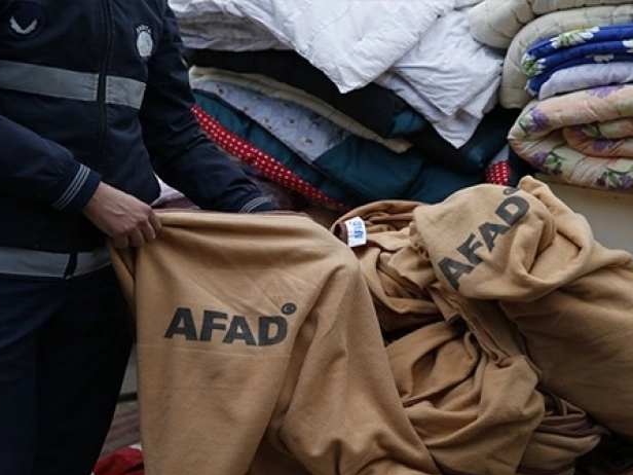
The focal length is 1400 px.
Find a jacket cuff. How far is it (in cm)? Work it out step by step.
Location: (78, 190)
Edge pixels: (62, 210), (94, 171)
Size in pixels = √((94 - 62)² + (210 - 171)²) = 50 px
Real size ≈ 10.0 cm
Distance = focal length · real size / size in pixels = 1400 · 10.0 / 50 = 280.0 cm
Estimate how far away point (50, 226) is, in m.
2.903
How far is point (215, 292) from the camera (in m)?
2.967
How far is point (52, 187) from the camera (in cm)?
275.5
